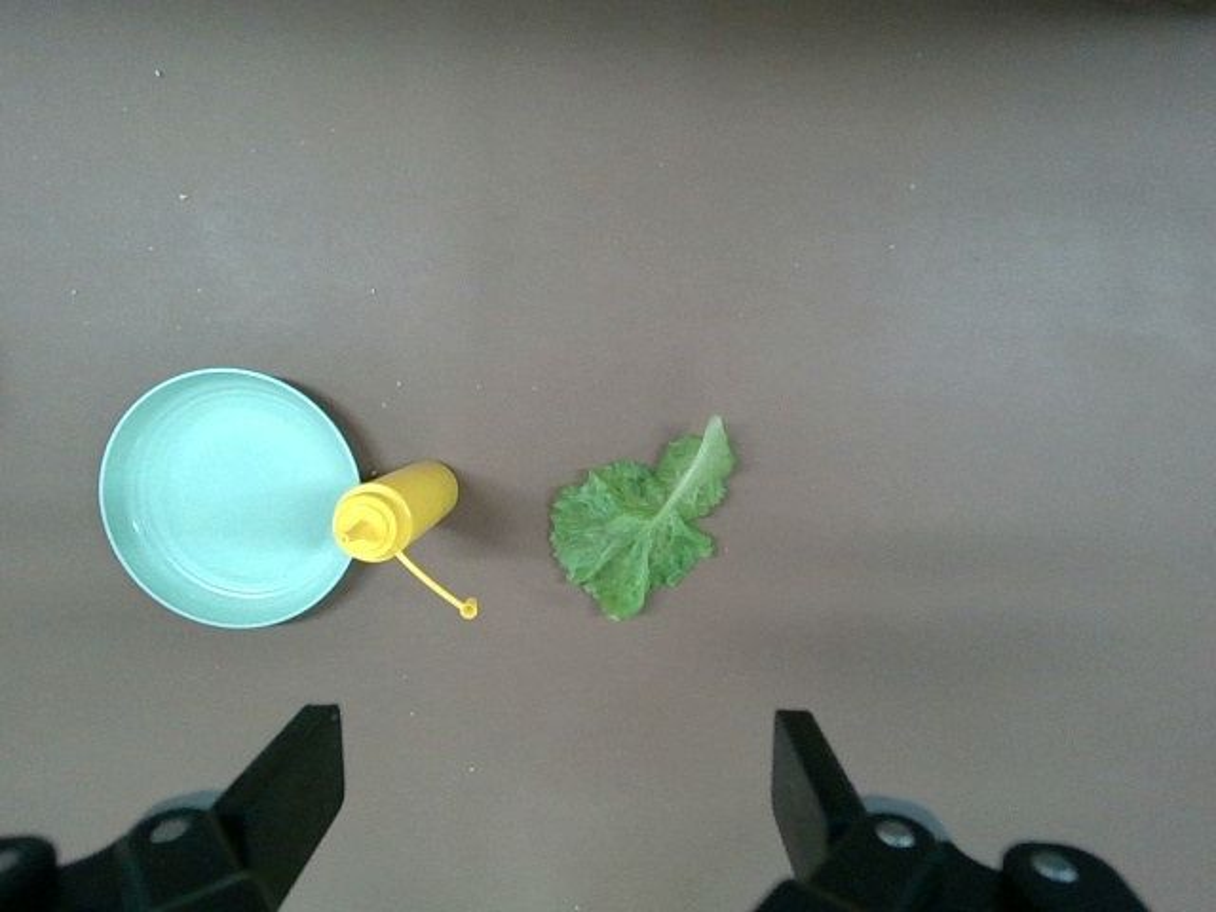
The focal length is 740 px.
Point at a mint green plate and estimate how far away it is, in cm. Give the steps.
Pixel: (215, 498)
Edge pixels: (212, 626), (241, 369)
Apparent size = √((241 - 212)² + (626 - 369)²) = 259 px
Physical size ≈ 19.9 cm
Depth = focal length × physical size / apparent size = 740 × 19.9 / 259 = 56.9 cm
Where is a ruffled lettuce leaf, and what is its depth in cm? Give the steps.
Pixel: (645, 517)
Edge pixels: (560, 569), (727, 486)
Apparent size = √((727 - 560)² + (569 - 486)²) = 186 px
Physical size ≈ 14.4 cm
Depth = focal length × physical size / apparent size = 740 × 14.4 / 186 = 57.3 cm
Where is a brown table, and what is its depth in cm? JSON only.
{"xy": [798, 230], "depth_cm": 54.8}
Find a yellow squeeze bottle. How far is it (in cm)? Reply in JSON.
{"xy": [394, 517], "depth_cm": 42.4}
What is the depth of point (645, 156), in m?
0.541
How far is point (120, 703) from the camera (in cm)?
59.6
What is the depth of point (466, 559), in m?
0.581
